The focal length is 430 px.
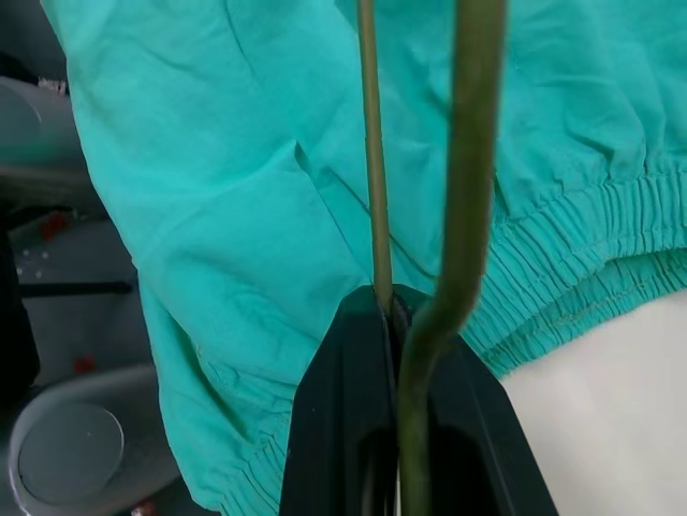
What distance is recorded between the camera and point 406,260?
0.426 ft

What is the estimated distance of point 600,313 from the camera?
0.13m

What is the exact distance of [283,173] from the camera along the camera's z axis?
5.30 inches

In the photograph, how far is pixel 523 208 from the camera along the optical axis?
0.12 meters

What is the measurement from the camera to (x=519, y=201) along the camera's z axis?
0.401ft

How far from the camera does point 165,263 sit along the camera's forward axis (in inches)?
5.26

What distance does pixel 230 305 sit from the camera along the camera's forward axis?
5.04 inches

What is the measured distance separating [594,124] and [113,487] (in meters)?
0.32

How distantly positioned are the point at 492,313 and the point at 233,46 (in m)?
0.12

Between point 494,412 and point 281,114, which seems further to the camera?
point 281,114

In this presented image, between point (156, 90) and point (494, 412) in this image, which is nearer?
point (494, 412)

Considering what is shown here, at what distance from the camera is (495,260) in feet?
0.40

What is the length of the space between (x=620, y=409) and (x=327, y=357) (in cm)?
12.2

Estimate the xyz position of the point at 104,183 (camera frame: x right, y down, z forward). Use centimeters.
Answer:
(-8.3, -2.6, 14.9)

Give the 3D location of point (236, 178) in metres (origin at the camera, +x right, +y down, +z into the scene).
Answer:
(-0.033, -0.025, 0.138)
